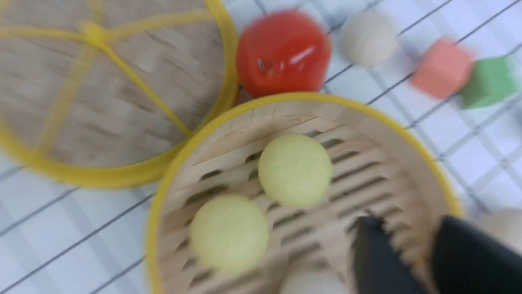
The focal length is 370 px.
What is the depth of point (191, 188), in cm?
27.8
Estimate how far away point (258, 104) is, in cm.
27.3
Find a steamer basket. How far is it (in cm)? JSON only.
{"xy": [390, 183], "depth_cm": 30.8}
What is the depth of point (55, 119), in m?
0.30
